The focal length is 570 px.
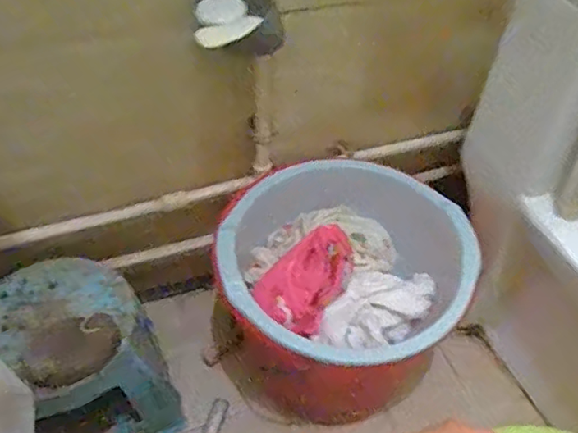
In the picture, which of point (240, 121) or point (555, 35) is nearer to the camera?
point (555, 35)

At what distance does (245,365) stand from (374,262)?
32.7 centimetres

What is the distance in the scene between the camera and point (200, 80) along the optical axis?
80.1 centimetres

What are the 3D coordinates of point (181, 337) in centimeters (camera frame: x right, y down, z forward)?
(-21.2, 24.1, 115.2)

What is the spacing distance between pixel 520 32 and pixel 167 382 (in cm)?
72.6

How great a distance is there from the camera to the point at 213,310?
118.5 centimetres

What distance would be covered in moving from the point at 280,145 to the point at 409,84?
0.27 meters

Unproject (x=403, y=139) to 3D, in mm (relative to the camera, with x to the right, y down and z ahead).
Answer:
(217, -145, 1054)

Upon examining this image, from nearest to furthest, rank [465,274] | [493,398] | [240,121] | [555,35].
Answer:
[555,35] < [465,274] < [240,121] < [493,398]

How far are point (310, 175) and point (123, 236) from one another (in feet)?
1.05

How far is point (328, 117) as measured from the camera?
3.192 ft

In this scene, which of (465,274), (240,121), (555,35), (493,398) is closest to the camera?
(555,35)

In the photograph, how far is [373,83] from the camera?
3.198 feet

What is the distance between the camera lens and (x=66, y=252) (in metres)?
0.92

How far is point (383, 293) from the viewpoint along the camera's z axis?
0.84 meters

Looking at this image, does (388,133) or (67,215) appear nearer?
(67,215)

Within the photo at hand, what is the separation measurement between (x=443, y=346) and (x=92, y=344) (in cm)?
59.6

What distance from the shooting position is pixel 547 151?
31.37 inches

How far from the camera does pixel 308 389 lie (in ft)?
3.37

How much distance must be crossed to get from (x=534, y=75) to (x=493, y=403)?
23.17 inches

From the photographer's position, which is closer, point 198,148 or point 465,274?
point 465,274

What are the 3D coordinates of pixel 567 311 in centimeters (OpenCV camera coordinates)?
(47.6, 16.2, 94.0)

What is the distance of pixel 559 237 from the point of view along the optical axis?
0.76 meters
